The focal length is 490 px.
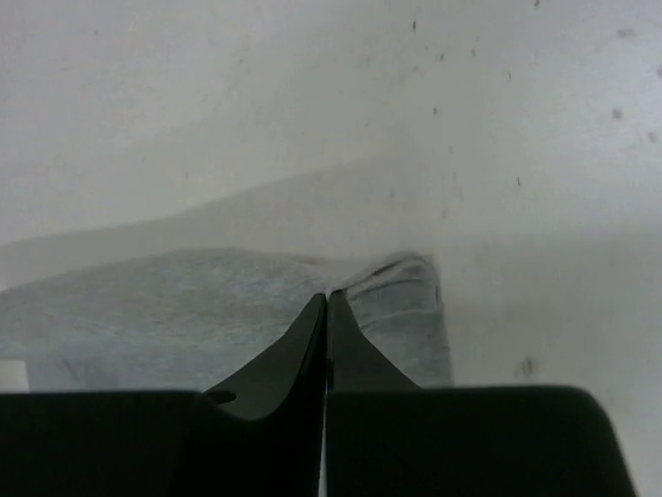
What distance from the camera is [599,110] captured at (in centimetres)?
18.2

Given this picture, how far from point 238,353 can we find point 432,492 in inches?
10.59

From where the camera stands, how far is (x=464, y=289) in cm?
21.6

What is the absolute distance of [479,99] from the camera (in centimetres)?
20.5

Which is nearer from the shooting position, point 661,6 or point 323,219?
point 661,6

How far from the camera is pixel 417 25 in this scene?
0.707ft

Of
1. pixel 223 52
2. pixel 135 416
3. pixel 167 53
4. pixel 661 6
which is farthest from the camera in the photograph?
pixel 167 53

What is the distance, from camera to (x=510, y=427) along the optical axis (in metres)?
0.03

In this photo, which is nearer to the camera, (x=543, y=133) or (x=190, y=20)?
(x=543, y=133)

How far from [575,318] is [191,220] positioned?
0.22 meters

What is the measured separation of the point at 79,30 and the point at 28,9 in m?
0.07

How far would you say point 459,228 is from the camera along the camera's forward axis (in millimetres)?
215

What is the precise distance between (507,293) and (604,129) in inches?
2.99

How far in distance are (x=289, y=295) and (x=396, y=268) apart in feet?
0.21

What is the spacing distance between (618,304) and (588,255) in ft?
0.07

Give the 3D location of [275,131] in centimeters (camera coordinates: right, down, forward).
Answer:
(-3.0, -6.4, 26.2)

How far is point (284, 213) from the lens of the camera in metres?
0.26

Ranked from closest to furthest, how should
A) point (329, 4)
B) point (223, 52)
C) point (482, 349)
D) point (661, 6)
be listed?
1. point (661, 6)
2. point (482, 349)
3. point (329, 4)
4. point (223, 52)

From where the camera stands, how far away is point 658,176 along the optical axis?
174 mm

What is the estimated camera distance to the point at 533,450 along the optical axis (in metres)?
0.03

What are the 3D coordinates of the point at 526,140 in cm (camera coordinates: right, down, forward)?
(8.1, -4.5, 19.7)

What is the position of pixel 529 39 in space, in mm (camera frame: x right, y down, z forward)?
(81, -85, 192)

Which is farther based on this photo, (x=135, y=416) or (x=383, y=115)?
(x=383, y=115)
